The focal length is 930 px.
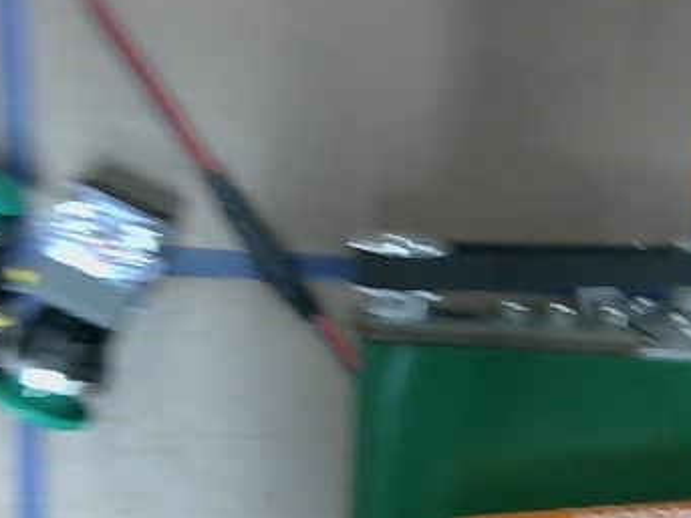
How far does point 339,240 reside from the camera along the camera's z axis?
1.152ft

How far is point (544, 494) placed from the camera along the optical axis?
302 millimetres

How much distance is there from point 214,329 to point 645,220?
0.552ft

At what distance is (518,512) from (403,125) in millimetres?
143

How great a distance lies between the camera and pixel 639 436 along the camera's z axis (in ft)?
0.985

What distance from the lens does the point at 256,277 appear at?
0.351 m

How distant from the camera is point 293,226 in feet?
1.146

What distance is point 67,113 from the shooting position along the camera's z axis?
338 millimetres

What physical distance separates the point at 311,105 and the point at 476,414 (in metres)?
0.126

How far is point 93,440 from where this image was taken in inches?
14.12

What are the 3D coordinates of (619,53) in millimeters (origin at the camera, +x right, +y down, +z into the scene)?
(100, -75, 346)

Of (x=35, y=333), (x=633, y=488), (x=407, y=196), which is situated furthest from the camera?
(x=407, y=196)

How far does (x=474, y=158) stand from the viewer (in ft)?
1.146

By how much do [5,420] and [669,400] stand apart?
0.242 m

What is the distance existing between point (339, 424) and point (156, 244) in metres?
0.100

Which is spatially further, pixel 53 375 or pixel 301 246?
pixel 301 246

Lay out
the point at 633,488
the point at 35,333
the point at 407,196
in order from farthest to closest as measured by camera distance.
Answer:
the point at 407,196 > the point at 35,333 > the point at 633,488

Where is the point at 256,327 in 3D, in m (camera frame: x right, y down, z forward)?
(-0.034, 0.026, 0.355)

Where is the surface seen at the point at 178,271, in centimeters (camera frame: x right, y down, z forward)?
(-6.3, 0.5, 34.9)

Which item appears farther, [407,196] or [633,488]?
[407,196]

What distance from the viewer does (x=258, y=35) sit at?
13.30 inches

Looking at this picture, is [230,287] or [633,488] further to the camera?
[230,287]
